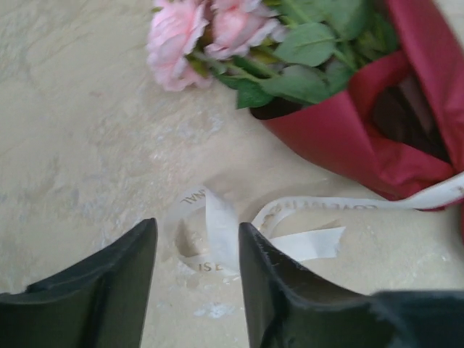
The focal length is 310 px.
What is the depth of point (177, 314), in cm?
31.1
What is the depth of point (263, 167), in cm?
29.1
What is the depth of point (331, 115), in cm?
18.7
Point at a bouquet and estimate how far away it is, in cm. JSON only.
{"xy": [397, 92], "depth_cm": 19.9}
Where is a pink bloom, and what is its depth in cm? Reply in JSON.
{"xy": [241, 28], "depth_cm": 23.2}
